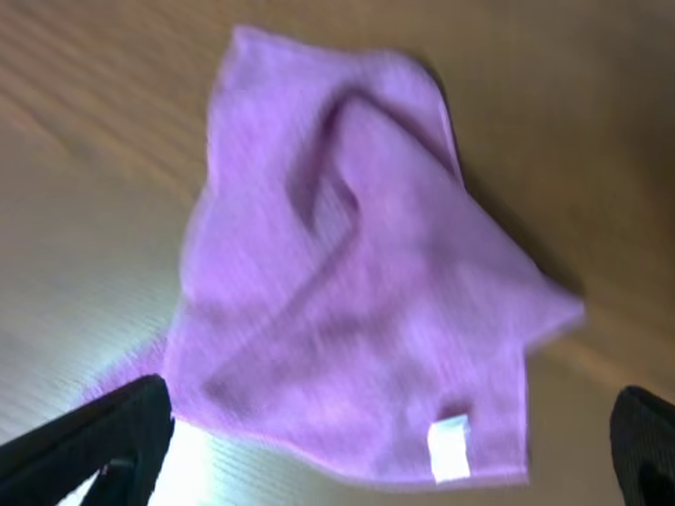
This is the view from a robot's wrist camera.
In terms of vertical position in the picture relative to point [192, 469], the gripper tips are further up.
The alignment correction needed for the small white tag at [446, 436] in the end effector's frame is 1.3 inches to the right and 5.3 inches down.
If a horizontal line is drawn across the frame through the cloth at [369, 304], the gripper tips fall below it.
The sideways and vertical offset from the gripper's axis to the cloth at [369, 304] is 0.5 inches to the left and 2.6 inches down.
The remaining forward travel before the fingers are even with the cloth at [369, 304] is 6.1 inches.
